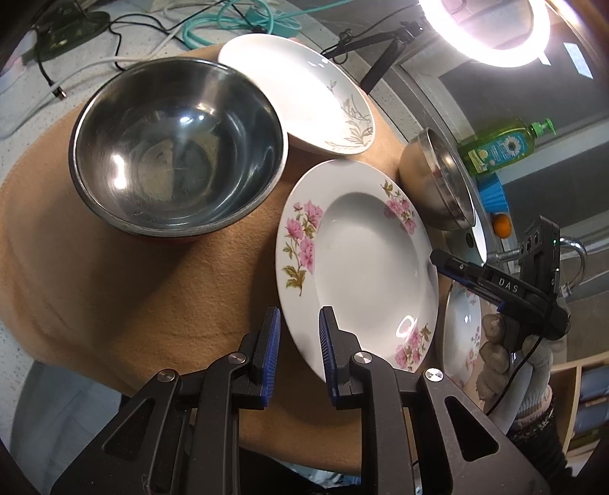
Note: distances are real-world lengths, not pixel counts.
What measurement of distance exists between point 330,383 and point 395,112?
521 mm

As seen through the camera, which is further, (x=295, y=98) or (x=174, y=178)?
(x=295, y=98)

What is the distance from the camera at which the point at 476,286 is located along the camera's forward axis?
0.593ft

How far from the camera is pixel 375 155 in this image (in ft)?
0.873

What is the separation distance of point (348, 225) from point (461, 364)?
0.980 ft

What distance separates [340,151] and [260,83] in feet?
0.359

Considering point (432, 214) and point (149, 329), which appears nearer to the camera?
point (149, 329)

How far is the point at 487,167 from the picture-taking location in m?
0.388

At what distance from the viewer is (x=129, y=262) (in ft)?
0.353

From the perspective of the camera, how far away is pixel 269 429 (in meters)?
0.126

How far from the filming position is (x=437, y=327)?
0.243 m

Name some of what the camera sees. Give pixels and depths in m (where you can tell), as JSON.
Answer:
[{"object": "blue cup", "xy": [492, 197], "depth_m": 0.428}, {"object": "large steel bowl", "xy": [438, 182], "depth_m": 0.212}, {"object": "red steel-lined bowl", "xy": [178, 153], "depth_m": 0.121}, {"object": "faucet", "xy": [576, 246]}, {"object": "green soap bottle", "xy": [503, 146]}, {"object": "mat", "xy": [113, 285], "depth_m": 0.100}]

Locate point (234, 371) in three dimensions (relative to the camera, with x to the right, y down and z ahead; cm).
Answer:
(-2.3, 4.1, 7.1)

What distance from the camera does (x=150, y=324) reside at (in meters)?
0.108

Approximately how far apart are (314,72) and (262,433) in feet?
1.185

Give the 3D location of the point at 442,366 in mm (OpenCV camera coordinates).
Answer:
(163, 131, 210)

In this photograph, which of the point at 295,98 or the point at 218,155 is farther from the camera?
the point at 295,98

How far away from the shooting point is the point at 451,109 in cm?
41.7
